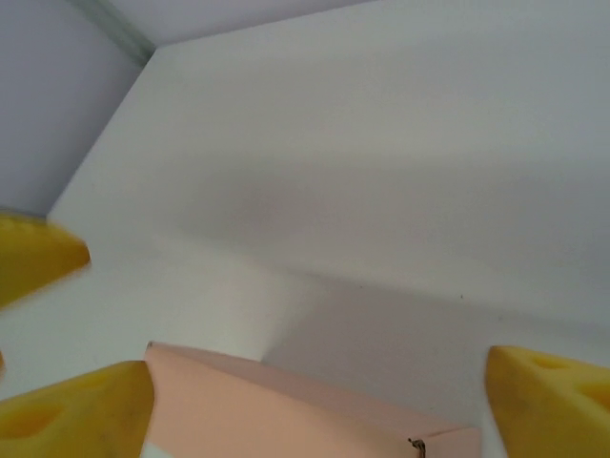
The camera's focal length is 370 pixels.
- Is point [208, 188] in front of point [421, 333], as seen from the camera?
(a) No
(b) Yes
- (a)
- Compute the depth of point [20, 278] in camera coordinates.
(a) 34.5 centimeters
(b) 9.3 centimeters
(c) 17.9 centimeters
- (c)
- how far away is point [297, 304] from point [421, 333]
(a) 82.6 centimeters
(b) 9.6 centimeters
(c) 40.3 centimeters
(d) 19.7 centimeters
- (b)
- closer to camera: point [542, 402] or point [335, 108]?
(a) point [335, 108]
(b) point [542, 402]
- (b)
